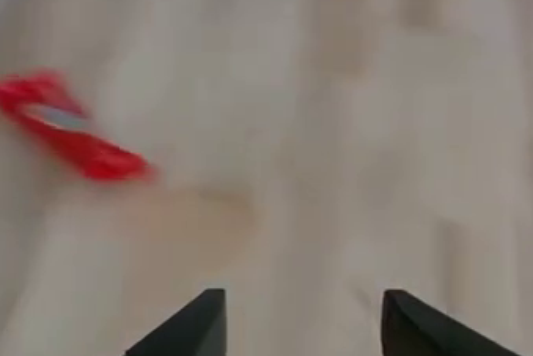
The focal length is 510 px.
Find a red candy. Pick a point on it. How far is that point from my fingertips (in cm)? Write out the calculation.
Where the fingertips would meet: pixel (317, 319), depth: about 10.9 cm
Red candy: pixel (30, 98), depth: about 23.5 cm
Forward = object depth - fingertip depth = 23.5 - 10.9 = 12.6 cm
Right of the fingertips: about -12.0 cm
Down from the fingertips: about -8.0 cm
Distance = sqrt(forward^2 + right^2 + down^2) = sqrt(12.6^2 + (-12.0)^2 + (-8.0)^2) = 19.2 cm
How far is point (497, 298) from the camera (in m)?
0.23
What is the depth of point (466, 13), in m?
0.31
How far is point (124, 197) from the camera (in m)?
0.24
